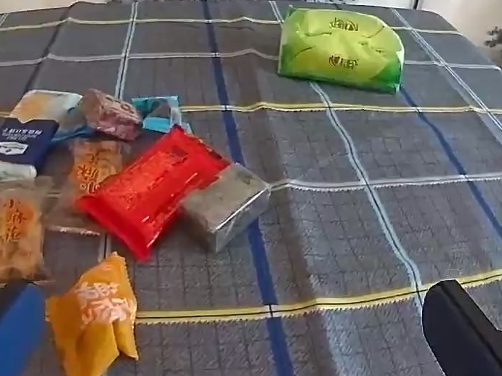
**From the camera's view, to catch the orange packet seen at 91,324 before it topples sideways into the green pack, put the support on its right or left side?**
Right.

**Looking from the camera, where would a wedge on the dark blue packet seen at 22,140 stop it from drifting sideways into the red packet seen at 158,186, right or left?**
Right.

**To blur out the dark blue packet seen at 22,140 for privacy, which half of the image should I blur, left or right?**
Left.

**Which has less clearance from the photo's bottom edge, the green pack or the orange packet seen at 91,324?**
The orange packet.

**To switch this shot from landscape to portrait, suppose you rotate it a quarter turn to the right, clockwise. Would the red packet seen at 158,186 then sit above or below the green pack?**
Above.

**If the gripper always grabs whichever remaining object is closest to the camera, would it grab the green pack later than the orange packet seen at 91,324?**
Yes.

